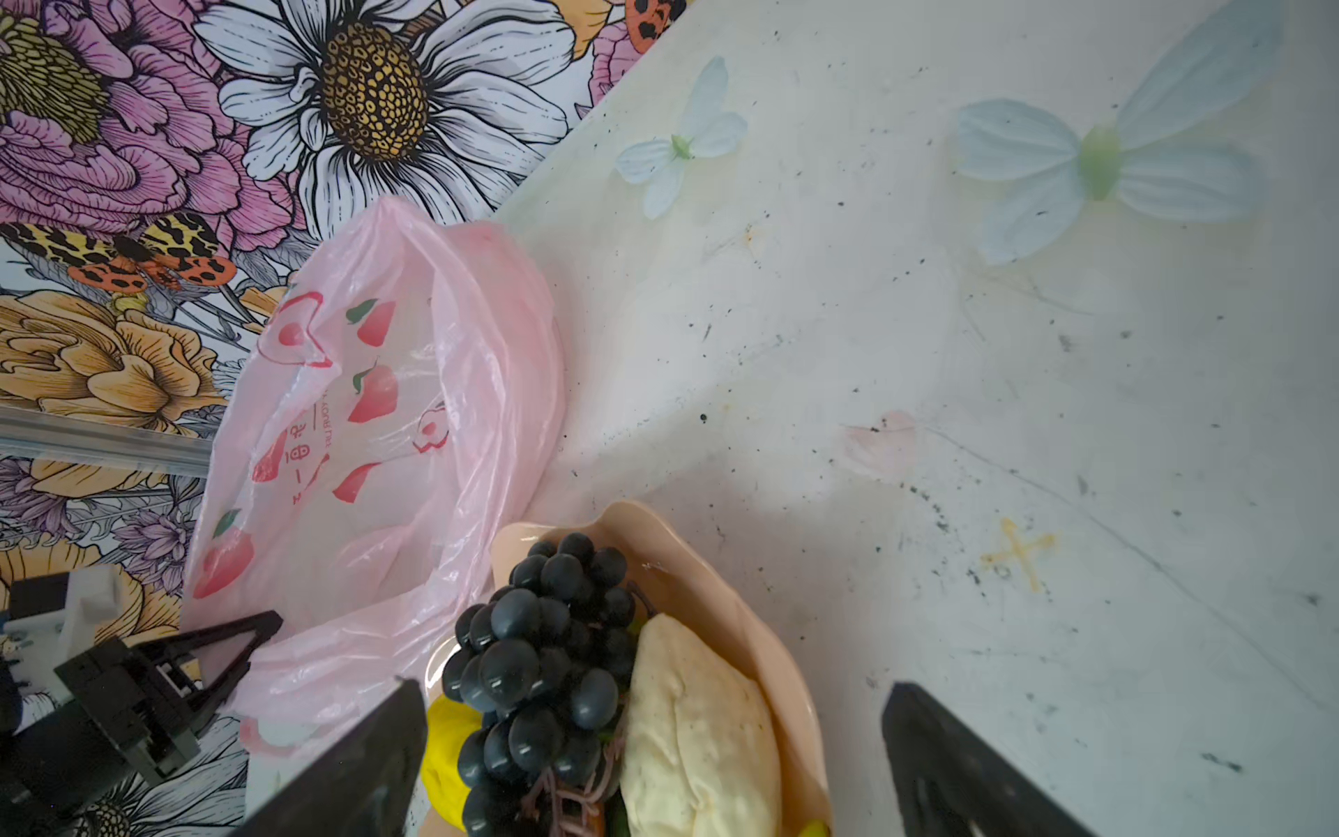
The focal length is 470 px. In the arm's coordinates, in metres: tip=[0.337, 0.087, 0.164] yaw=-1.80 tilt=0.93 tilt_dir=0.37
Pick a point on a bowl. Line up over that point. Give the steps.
Bowl: pixel (685, 588)
Where the gripper would land: (856, 630)
Error right in the picture ~ -0.060 m
Error up in the picture ~ 0.018 m
Picture right, in the arm's axes = (cos(yaw), sin(yaw)) = (cos(-1.80), sin(-1.80)) = (-0.227, -0.974)
Picture up, in the arm's axes = (-sin(yaw), cos(yaw)) = (0.974, -0.227)
Move = error right * picture right + error up * picture up = -0.060 * (-0.227, -0.974) + 0.018 * (0.974, -0.227) = (0.031, 0.054) m
Goal = tip + move = (0.337, 0.087) + (0.031, 0.054) = (0.368, 0.141) m
Distance to move = sqrt(0.031**2 + 0.054**2) = 0.062 m
Lined up before moving (within 0.02 m)? 0.062 >= 0.02, so no
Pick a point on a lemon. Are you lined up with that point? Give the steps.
Lemon: pixel (453, 719)
Where the gripper would land: (856, 630)
Error right in the picture ~ -0.127 m
Error up in the picture ~ -0.029 m
Picture right, in the arm's axes = (cos(yaw), sin(yaw)) = (cos(-1.80), sin(-1.80)) = (-0.227, -0.974)
Picture up, in the arm's axes = (-sin(yaw), cos(yaw)) = (0.974, -0.227)
Move = error right * picture right + error up * picture up = -0.127 * (-0.227, -0.974) + (-0.029) * (0.974, -0.227) = (0.001, 0.130) m
Goal = tip + move = (0.337, 0.087) + (0.001, 0.130) = (0.338, 0.217) m
Distance to move = sqrt(0.001**2 + 0.130**2) = 0.130 m
Lined up (within 0.02 m)? 0.130 >= 0.02, so no
